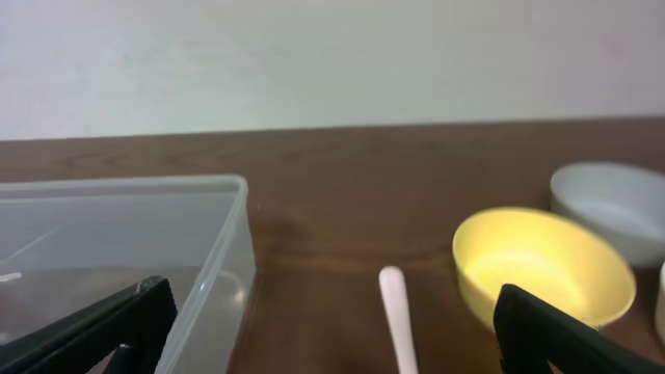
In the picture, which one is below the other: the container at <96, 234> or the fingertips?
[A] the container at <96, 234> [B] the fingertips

B

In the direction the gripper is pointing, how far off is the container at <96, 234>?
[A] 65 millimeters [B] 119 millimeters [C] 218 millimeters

C

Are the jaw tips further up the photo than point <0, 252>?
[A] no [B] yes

A

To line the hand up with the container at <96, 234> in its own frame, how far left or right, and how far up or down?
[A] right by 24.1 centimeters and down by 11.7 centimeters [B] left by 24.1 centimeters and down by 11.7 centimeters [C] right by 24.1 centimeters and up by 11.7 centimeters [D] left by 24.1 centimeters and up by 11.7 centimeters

B

